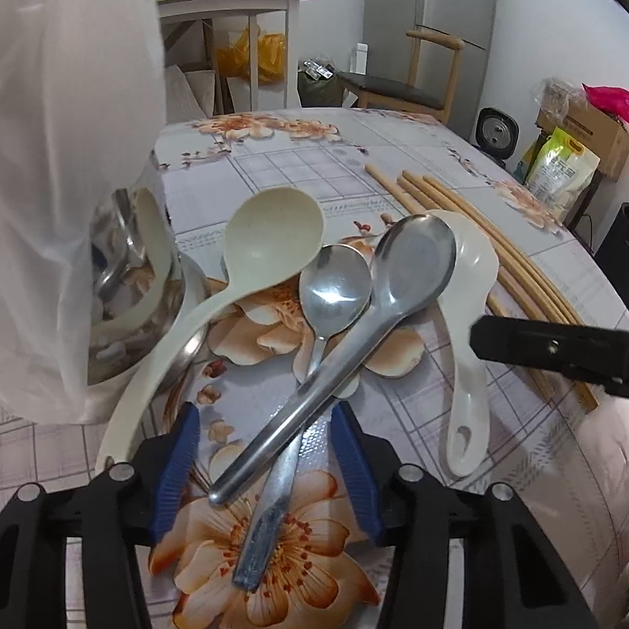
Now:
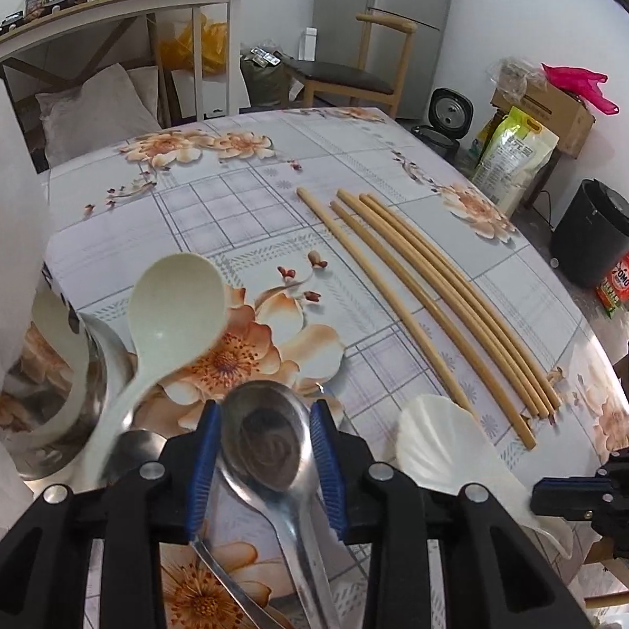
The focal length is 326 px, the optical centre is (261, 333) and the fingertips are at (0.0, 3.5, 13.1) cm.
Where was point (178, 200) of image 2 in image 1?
[254, 165]
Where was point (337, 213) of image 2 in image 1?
[404, 188]
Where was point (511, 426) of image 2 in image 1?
[572, 388]
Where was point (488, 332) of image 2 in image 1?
[547, 299]
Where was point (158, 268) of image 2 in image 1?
[256, 200]
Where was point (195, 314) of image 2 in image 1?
[294, 239]
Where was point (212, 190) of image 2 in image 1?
[286, 160]
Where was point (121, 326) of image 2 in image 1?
[199, 257]
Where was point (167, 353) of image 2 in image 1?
[259, 271]
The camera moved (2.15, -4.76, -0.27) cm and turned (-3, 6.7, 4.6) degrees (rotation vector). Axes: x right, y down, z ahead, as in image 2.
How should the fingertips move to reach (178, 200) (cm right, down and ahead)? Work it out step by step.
In image 1: (254, 165)
Lens distortion: too large to triangulate
Depth by eye: about 25.0 cm
Right of the camera: about -6.9 cm
Down from the camera: about -11.1 cm
Offset = (right, down, depth) - fingertips = (-6.9, -11.1, 25.0) - (0.0, 3.5, 13.1) = (-6.9, -14.6, 11.9) cm
Between the fingers? no
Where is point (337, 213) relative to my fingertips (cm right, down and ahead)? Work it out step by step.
In image 1: (404, 188)
Lens distortion: too large to triangulate
Depth by eye: about 24.7 cm
Right of the camera: about 6.2 cm
Down from the camera: about -9.7 cm
Offset = (right, down, depth) - fingertips = (6.2, -9.7, 24.7) - (0.0, 3.5, 13.1) = (6.2, -13.2, 11.6) cm
Between the fingers? no
